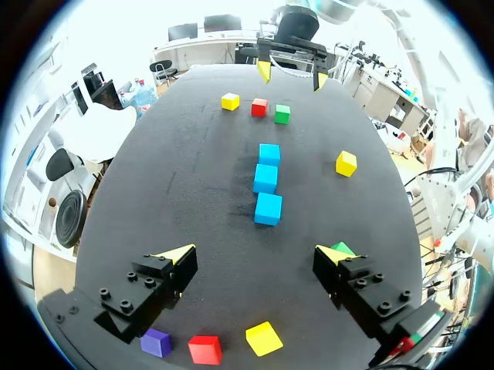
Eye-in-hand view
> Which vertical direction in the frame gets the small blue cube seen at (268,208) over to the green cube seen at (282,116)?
up
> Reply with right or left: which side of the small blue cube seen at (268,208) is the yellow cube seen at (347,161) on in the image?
right
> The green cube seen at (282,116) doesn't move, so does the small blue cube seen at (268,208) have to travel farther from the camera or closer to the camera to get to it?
farther
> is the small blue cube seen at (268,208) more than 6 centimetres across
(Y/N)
N.
